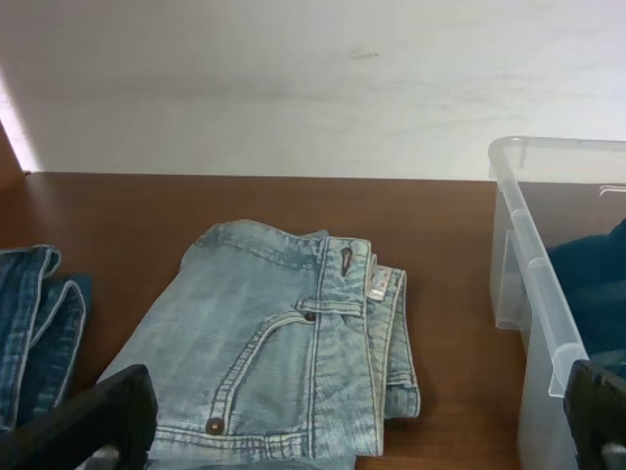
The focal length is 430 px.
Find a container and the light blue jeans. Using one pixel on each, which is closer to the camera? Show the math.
Container: pixel (611, 178), depth ≈ 35.4 cm
Light blue jeans: pixel (268, 345), depth ≈ 29.5 cm
Depths: 29.5 < 35.4
Answer: light blue jeans
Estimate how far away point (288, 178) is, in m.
0.64
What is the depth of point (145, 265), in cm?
43.9
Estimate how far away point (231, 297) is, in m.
0.33
